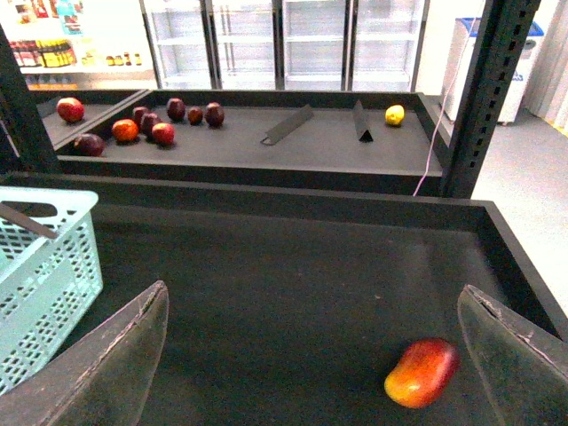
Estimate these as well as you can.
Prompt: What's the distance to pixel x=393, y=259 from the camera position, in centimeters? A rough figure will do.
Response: Approx. 71 cm.

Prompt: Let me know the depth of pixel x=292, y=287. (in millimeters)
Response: Approx. 650 mm.

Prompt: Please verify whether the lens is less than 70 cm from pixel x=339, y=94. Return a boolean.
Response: False

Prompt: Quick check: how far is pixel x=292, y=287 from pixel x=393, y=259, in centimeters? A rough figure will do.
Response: Approx. 22 cm.

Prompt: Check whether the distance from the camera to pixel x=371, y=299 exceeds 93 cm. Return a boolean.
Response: False

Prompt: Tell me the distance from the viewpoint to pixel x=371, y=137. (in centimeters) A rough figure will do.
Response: Approx. 121 cm.

